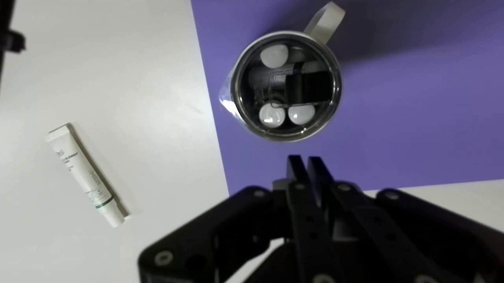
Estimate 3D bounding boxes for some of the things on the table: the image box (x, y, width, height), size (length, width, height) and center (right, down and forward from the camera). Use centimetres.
1. white tube: [46, 125, 78, 102]; [14.0, 2.9, 1.9]; [-20.5, 4.6, 36.8] cm

